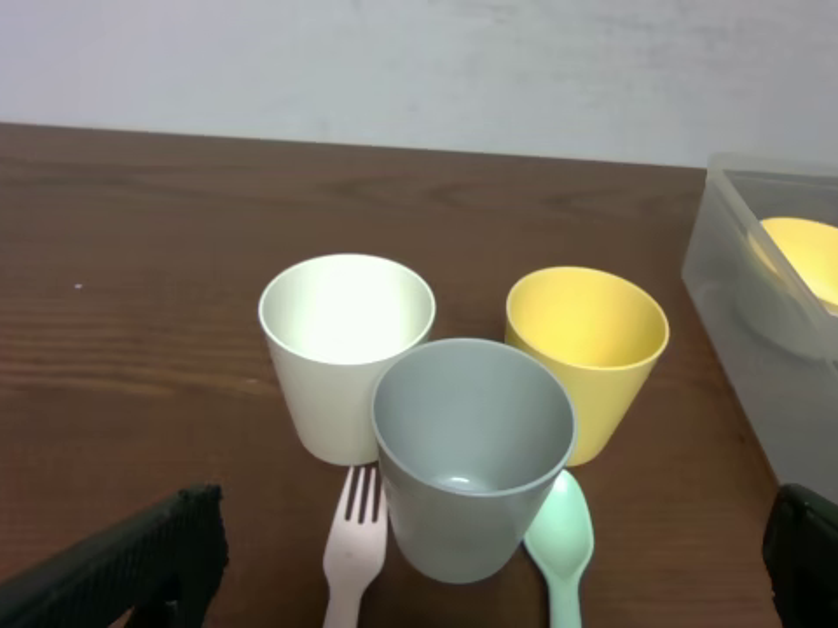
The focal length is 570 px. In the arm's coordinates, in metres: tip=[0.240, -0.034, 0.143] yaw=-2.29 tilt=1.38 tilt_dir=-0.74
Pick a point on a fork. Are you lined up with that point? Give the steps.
Fork: pixel (357, 534)
Going straight down, the gripper lands: below the picture
Offset right in the picture: about -0.039 m
Offset up in the picture: about 0.085 m
Picture right, in the arm's axes = (cos(yaw), sin(yaw)) = (cos(-2.29), sin(-2.29)) = (-0.659, -0.752)
Picture up, in the arm's axes = (-sin(yaw), cos(yaw)) = (0.752, -0.659)
Move = offset right * picture right + offset up * picture up = -0.039 * (-0.659, -0.752) + 0.085 * (0.752, -0.659) = (0.090, -0.027) m
Target = tip + move = (0.240, -0.034) + (0.090, -0.027) = (0.330, -0.061) m
Length of the move = sqrt(0.090^2 + (-0.027)^2) = 0.094 m
Lined up (within 0.02 m)? 0.094 >= 0.02, so no
